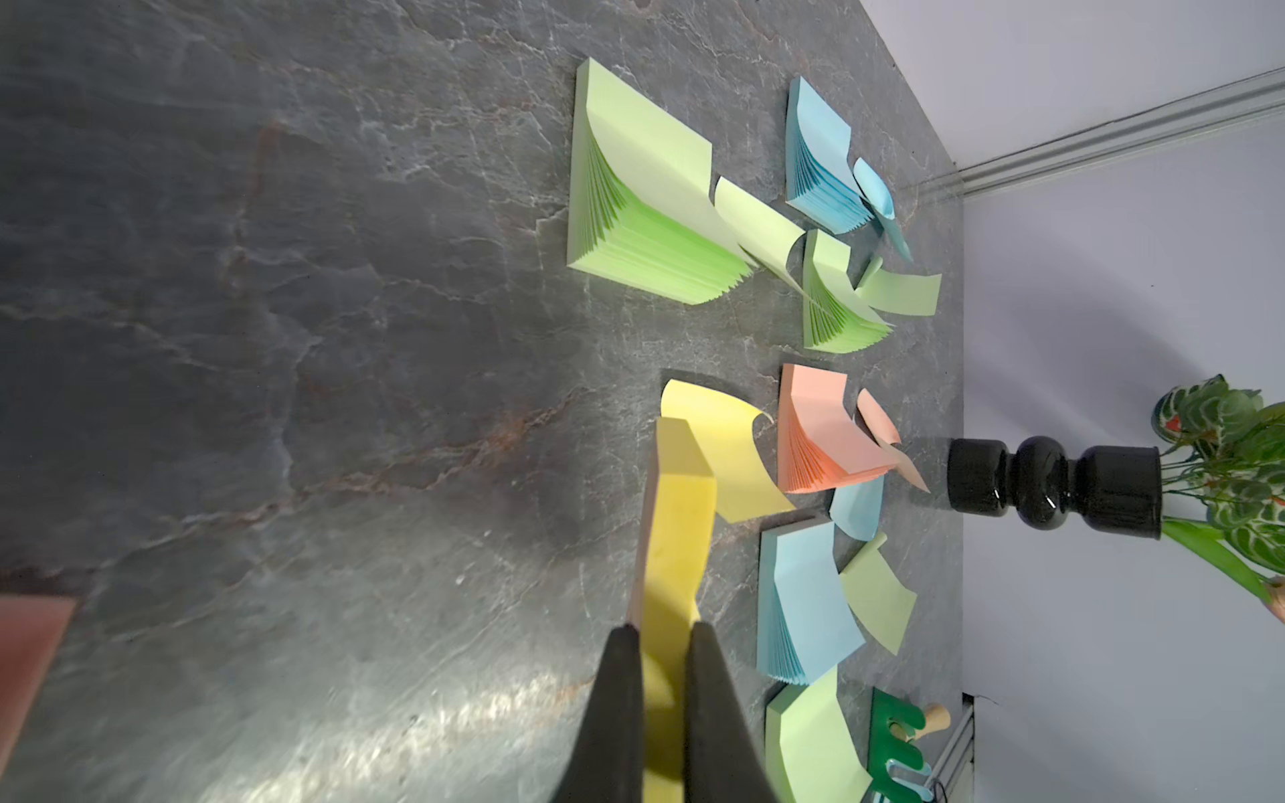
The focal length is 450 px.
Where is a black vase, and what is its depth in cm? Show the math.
Position in the image: (1104, 486)
Edge pixels: (1051, 528), (1058, 443)
Span in the image = sqrt((1058 - 1051)^2 + (528 - 443)^2) = 85 px
Real span ≈ 9.0 cm
Distance from the camera = focal length * real span / span in the image = 450 * 9.0 / 85 = 47.6 cm
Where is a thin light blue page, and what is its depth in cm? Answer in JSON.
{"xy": [823, 628], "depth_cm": 27.1}
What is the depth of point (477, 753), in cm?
15.1
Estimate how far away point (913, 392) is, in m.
0.47
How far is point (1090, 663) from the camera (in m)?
0.57
